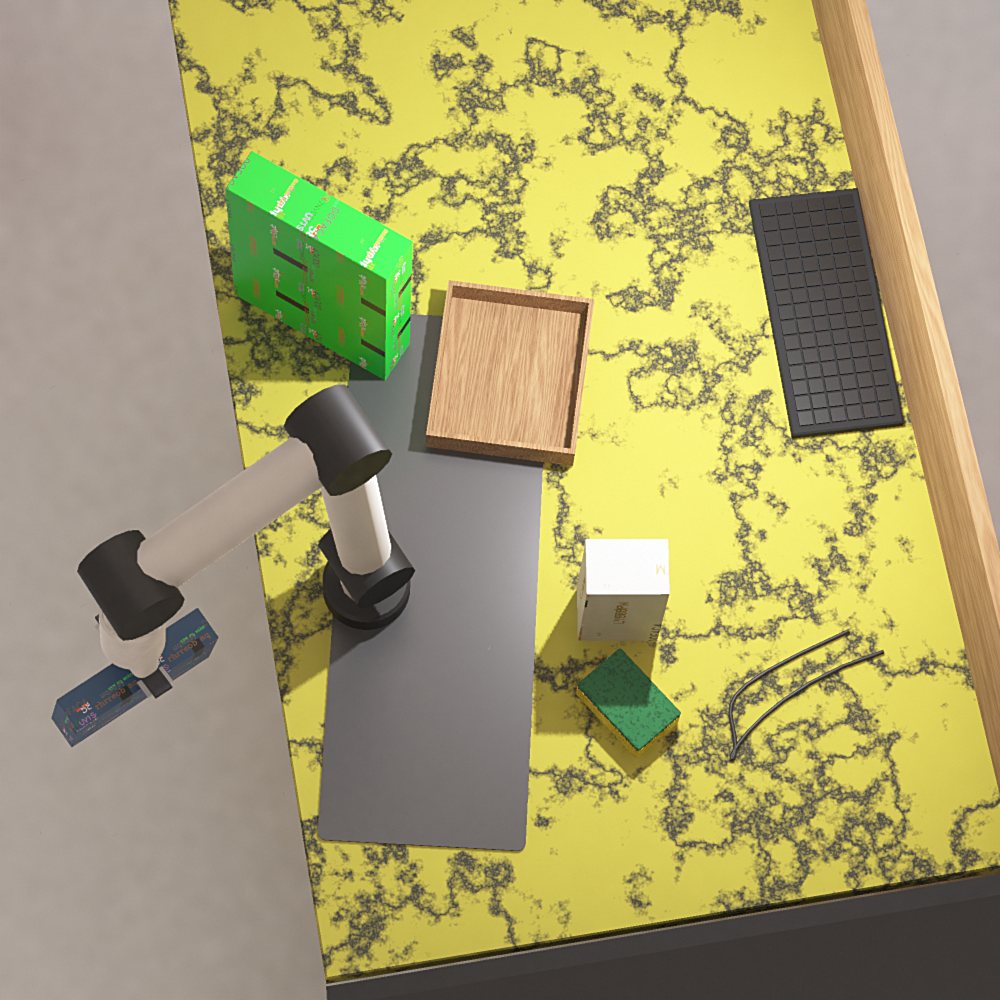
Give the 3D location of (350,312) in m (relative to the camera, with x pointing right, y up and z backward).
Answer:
(-0.166, 0.209, -3.667)

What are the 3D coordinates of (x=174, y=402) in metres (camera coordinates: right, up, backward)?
(-0.461, 0.138, -4.665)

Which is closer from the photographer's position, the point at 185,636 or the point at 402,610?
the point at 185,636

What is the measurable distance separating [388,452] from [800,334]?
2.531 feet

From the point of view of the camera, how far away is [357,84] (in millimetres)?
3926

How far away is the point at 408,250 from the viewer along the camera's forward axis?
139.77 inches

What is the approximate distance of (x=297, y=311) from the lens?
3755mm

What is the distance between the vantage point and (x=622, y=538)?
3.74 meters

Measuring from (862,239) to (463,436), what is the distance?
538 millimetres

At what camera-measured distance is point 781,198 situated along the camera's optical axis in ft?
12.72

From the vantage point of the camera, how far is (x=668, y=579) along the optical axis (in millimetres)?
3549

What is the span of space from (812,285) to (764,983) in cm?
86.6

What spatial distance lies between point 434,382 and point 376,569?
11.46 inches

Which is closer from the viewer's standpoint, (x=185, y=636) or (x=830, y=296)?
(x=185, y=636)

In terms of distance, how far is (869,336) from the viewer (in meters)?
3.82

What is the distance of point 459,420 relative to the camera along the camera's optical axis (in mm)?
3773

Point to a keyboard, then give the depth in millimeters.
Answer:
(825, 313), 3825 millimeters
